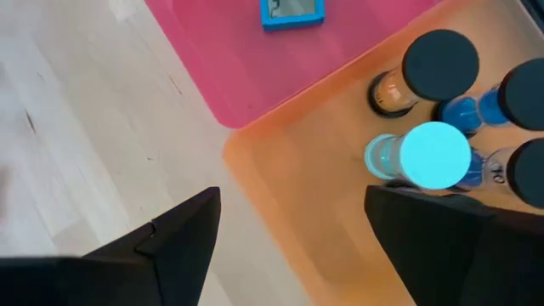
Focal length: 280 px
**Question:** What's the range from the camera to the red tray @ [229, 59]?
**Answer:** 29 cm

**Question:** Give me the depth of the orange tray @ [307, 212].
**Answer:** 28 cm

**Question:** Tell me the sideways distance I'd have to cover to line up with the red tray @ [229, 59].
**Answer:** left: 5 cm

**Question:** Give the horizontal offset in the image from the fingertips to the orange tray @ [307, 212].
**Answer:** right: 3 cm

**Question:** For pointing straight at the orange tray @ [307, 212], is the needed shift up or down in the camera frame?
**Answer:** down

